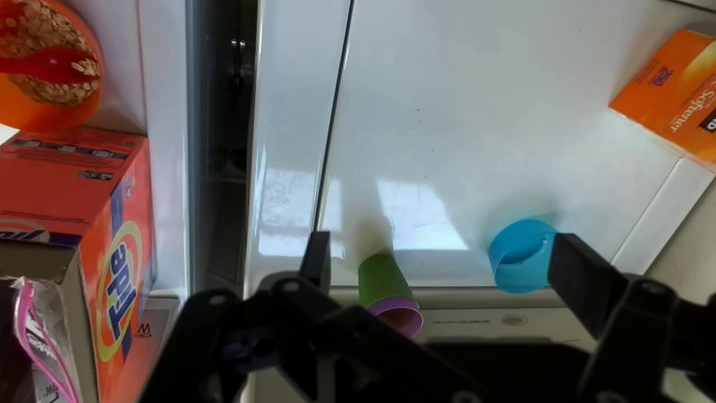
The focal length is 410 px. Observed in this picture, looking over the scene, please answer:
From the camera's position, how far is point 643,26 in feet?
1.513

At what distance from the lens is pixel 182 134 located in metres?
0.427

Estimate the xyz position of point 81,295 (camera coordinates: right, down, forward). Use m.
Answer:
(-0.201, 0.066, 0.296)

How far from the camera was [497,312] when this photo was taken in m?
0.679

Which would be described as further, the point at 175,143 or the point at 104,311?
the point at 175,143

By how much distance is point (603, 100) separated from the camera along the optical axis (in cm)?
50.3

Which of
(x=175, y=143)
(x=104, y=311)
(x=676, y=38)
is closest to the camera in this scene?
(x=104, y=311)

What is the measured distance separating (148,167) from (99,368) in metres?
0.197

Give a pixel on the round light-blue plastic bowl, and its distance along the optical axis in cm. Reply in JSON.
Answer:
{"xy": [521, 260], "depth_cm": 59.9}

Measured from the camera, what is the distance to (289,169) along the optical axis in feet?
1.564

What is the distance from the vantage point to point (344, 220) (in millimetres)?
532

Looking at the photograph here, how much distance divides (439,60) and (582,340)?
0.525m

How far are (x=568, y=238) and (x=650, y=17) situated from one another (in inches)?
17.81

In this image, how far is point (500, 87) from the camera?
1.539 feet

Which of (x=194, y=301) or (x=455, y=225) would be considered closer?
(x=194, y=301)

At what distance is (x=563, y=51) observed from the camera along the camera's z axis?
0.459 meters

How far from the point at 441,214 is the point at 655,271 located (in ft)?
1.405

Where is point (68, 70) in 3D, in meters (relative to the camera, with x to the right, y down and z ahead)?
(-0.248, -0.113, 0.348)
